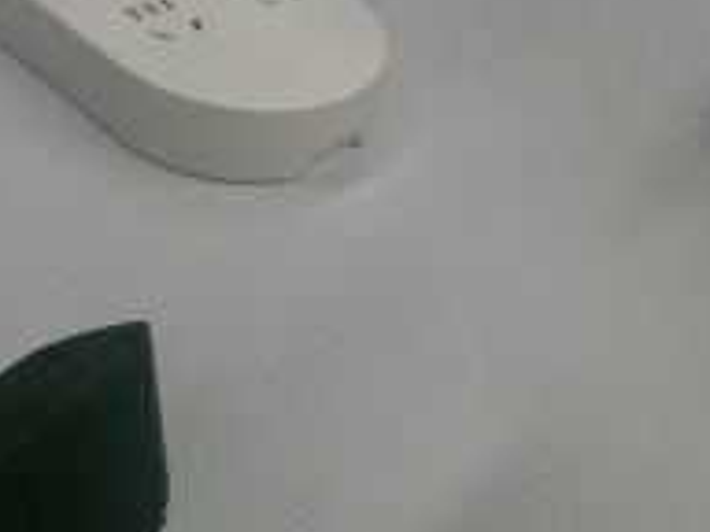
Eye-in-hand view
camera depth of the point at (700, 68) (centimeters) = 39
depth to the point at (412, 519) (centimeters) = 20
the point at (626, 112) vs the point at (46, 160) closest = point at (46, 160)
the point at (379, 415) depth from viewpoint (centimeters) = 22
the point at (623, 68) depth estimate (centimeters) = 38
